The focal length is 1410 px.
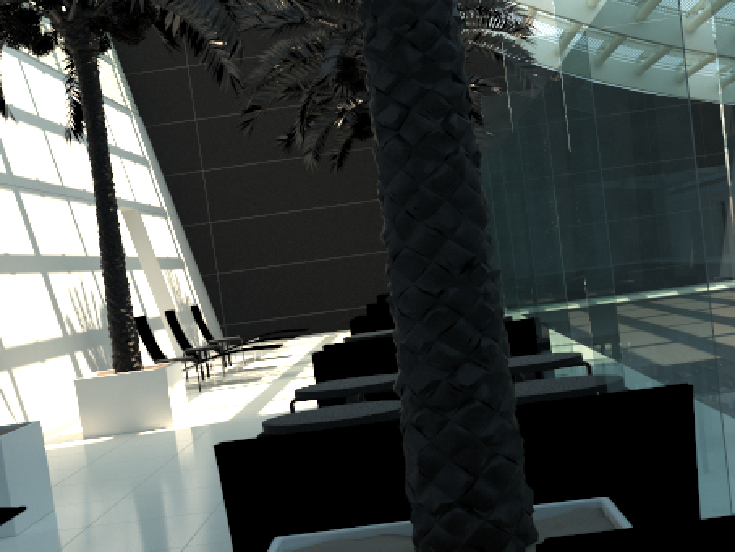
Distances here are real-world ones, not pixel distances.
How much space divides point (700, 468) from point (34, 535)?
4.69m

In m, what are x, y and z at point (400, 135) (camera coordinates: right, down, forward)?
(0.08, -0.35, 3.63)

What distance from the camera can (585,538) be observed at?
2.50 meters

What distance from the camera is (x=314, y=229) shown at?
3412 cm

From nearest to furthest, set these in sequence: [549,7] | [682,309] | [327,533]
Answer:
[327,533] → [682,309] → [549,7]

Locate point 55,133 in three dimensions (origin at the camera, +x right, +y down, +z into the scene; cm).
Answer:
(-525, -237, 2417)

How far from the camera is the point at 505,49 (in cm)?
878

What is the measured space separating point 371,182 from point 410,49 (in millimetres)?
30487

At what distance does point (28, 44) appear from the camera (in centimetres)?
1505

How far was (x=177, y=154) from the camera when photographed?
3421 cm

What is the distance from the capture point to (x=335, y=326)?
112 feet

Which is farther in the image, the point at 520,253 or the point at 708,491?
the point at 520,253

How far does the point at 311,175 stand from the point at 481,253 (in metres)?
30.6

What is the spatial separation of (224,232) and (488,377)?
1214 inches

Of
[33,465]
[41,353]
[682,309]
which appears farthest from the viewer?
[41,353]

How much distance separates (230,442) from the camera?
480 centimetres

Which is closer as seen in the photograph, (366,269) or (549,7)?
(549,7)

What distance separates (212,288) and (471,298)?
30.9m

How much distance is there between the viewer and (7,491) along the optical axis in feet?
29.3

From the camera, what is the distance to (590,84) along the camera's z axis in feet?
19.5

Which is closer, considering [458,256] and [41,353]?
[458,256]

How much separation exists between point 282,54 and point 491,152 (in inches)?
441

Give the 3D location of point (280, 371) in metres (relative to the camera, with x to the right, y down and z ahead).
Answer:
(-1.35, 1.50, 21.94)
